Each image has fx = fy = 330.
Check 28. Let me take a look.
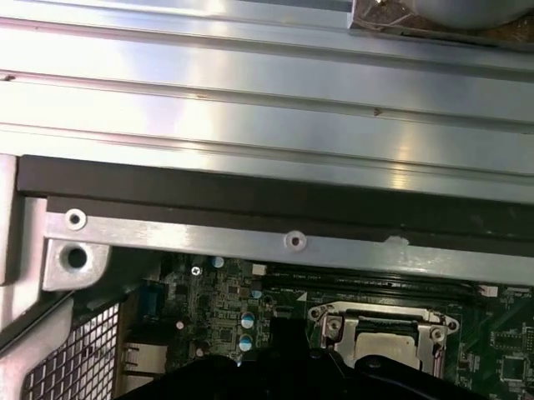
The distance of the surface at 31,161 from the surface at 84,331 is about 11cm.
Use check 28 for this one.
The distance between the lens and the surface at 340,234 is 7cm.
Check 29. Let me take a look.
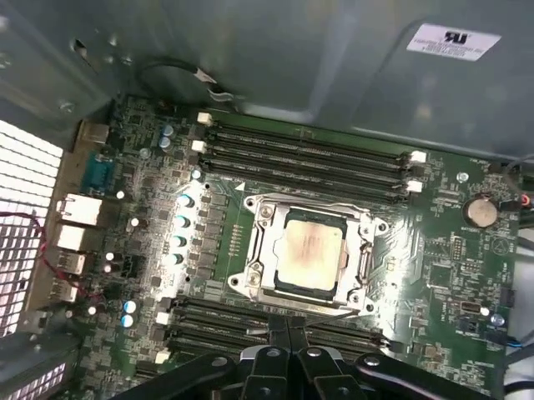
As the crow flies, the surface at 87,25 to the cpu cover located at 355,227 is 19cm.
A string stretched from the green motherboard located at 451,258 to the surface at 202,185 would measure 18cm.
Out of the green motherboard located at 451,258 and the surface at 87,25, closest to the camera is the surface at 87,25.
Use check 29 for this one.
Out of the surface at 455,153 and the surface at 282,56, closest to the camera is the surface at 282,56.
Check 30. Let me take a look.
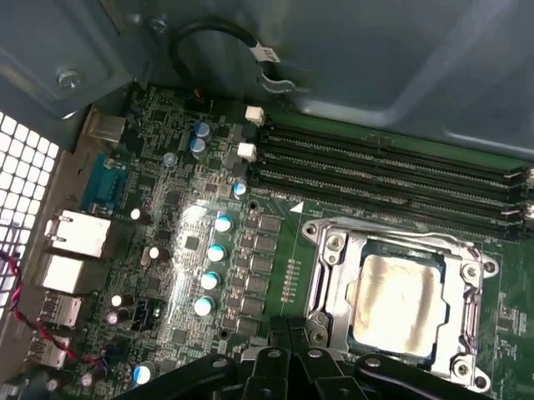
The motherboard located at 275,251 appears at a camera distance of 17cm.
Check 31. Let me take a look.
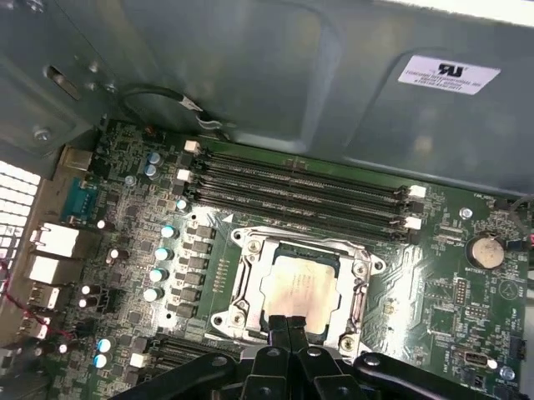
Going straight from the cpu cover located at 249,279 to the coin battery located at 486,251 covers 15cm.
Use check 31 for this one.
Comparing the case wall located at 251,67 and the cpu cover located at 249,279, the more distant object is the cpu cover.
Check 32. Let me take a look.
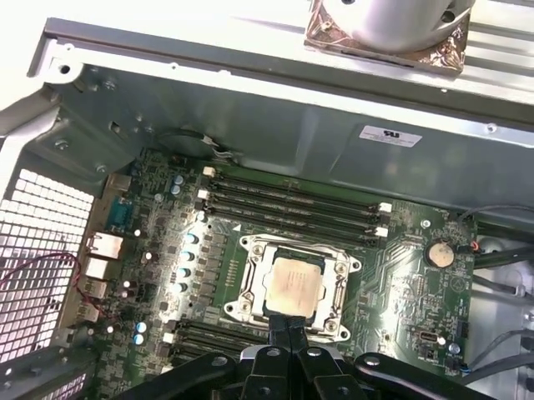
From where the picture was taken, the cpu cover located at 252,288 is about 27cm away.
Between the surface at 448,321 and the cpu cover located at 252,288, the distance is 16cm.
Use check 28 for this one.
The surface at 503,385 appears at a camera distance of 22cm.
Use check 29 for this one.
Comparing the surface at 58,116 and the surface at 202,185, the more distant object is the surface at 202,185.
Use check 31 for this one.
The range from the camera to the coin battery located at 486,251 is 21cm.
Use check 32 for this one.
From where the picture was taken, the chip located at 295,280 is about 27cm away.
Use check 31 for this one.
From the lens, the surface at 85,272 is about 22cm away.
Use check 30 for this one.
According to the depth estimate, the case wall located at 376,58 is 14cm from the camera.
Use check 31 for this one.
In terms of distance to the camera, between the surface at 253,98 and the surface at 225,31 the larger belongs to the surface at 253,98.
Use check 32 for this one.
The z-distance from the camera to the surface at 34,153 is 18cm.
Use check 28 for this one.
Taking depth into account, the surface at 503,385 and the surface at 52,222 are 28cm apart.
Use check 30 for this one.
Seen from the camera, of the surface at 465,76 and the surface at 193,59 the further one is the surface at 193,59.
